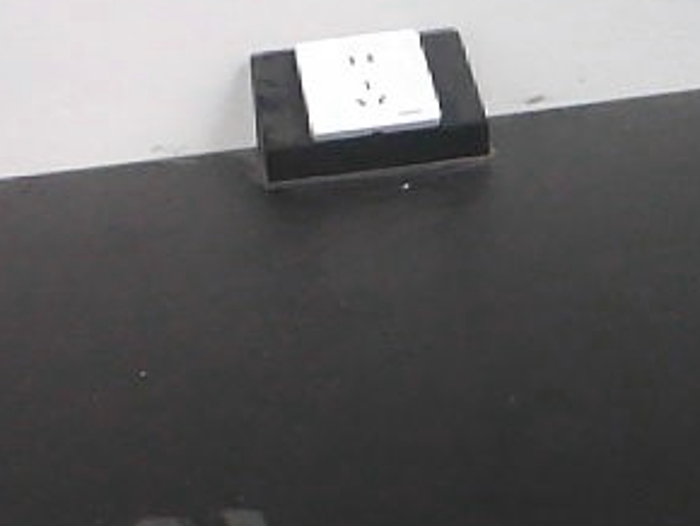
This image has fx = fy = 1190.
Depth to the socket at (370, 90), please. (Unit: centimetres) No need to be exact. Its depth is about 80 centimetres.
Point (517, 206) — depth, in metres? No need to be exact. Maybe 0.71 metres.
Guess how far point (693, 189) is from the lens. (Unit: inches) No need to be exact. About 28 inches.
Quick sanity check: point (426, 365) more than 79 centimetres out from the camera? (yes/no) No.
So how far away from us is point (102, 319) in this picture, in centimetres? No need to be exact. It's roughly 60 centimetres from the lens.
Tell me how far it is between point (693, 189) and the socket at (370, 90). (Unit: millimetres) Approximately 213 millimetres.
